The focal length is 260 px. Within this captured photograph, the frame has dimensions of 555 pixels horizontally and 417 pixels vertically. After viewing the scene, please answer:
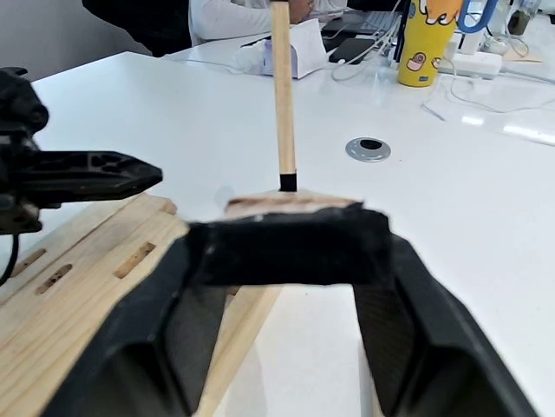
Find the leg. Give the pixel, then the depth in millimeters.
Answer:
[283,96], 118 millimeters

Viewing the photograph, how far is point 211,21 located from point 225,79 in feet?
1.22

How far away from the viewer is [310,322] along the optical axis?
0.20m

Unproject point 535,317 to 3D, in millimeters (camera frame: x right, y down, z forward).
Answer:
(186, 71, 192)

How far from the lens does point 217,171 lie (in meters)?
0.33

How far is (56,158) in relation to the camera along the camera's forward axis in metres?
0.15

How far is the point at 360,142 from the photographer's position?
14.56 inches

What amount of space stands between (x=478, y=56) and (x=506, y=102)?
169 mm

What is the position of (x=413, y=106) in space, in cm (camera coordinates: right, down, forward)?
(22.3, -19.5, 45.2)

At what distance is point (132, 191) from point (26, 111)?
0.08 meters

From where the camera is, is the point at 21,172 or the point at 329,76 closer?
the point at 21,172

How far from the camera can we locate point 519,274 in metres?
0.22

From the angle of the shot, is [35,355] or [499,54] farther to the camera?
[499,54]

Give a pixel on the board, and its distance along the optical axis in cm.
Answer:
(78,295), 19.7 cm

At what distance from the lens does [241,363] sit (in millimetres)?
178

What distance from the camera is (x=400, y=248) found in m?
0.08

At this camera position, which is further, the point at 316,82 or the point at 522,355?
the point at 316,82

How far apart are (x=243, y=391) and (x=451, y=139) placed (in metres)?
0.40

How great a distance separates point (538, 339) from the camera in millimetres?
181
